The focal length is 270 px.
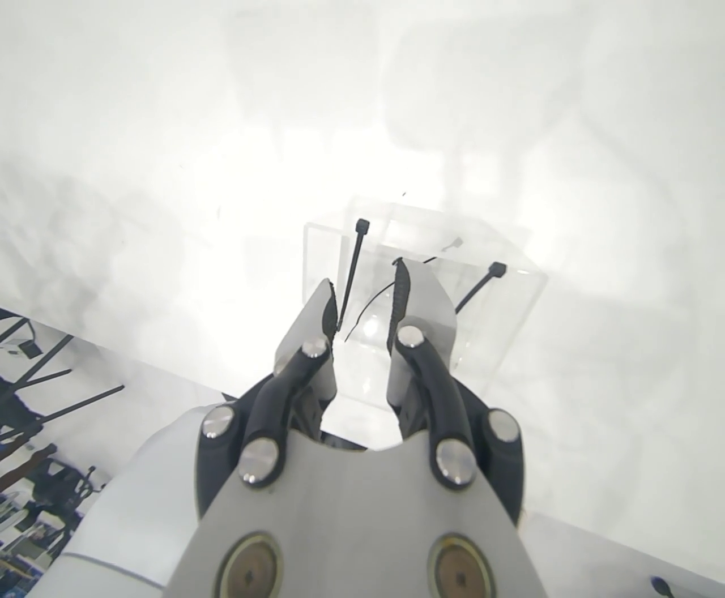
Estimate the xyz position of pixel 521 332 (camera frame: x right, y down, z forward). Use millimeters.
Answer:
(89, 27, 147)

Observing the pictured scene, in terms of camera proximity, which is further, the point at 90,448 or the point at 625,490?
the point at 90,448

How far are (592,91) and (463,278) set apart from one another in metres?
0.089

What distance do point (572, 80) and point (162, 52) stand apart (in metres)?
0.191

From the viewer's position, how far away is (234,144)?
14.1 centimetres

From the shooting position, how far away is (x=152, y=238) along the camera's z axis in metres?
0.186

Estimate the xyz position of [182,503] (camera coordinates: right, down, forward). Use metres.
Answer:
(-0.252, 0.298, 0.343)

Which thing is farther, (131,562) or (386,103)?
(131,562)

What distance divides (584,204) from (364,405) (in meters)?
0.187

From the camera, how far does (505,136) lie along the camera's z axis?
11.0cm

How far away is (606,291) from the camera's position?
0.416ft

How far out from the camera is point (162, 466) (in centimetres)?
36.9

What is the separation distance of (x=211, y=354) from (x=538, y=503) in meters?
0.296

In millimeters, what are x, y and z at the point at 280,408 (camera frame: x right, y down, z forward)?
(-23, 33, 69)

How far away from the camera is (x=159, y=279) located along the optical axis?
202 millimetres

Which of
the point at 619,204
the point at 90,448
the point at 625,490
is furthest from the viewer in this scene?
the point at 90,448

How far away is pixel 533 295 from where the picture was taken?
5.36 inches

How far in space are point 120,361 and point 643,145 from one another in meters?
2.553

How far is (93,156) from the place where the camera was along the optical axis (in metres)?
0.168

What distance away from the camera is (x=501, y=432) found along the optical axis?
0.202 ft

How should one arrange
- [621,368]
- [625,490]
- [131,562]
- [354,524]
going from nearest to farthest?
[354,524] < [621,368] < [625,490] < [131,562]

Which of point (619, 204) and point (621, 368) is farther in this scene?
point (621, 368)

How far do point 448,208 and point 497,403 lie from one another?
0.438ft
